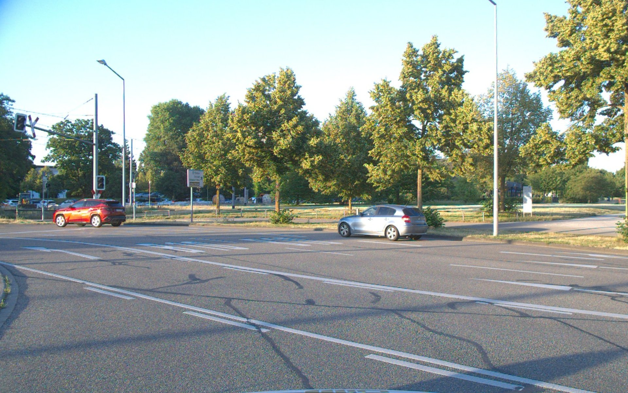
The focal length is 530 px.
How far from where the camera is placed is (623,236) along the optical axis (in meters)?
19.3

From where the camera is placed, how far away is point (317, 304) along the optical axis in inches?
305

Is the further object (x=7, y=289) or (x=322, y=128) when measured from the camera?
(x=322, y=128)

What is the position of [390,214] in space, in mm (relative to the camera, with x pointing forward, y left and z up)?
(22132, -2993, -824)

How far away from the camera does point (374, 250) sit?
16.9 m

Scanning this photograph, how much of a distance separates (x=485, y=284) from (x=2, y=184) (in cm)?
6171

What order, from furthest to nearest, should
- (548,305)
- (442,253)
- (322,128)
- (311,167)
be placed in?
(322,128) → (311,167) → (442,253) → (548,305)

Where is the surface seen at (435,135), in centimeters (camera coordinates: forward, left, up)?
(2573, -565, 267)

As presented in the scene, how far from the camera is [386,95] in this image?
83.9 feet

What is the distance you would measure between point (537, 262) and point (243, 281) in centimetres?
810

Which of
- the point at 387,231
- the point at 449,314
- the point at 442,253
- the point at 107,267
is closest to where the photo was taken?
the point at 449,314

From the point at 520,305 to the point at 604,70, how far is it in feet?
44.0

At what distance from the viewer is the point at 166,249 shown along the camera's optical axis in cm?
1673

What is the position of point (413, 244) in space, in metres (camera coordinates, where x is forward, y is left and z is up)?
(19.53, -3.47, -1.79)

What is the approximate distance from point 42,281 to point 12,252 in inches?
271

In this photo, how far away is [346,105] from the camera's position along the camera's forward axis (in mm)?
39911

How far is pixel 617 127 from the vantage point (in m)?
20.3

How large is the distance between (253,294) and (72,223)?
27.2m

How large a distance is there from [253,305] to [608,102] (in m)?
19.0

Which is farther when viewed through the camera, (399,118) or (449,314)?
(399,118)

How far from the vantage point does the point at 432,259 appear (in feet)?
46.7

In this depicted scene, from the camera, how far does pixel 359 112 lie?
131 feet

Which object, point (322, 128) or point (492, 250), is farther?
point (322, 128)
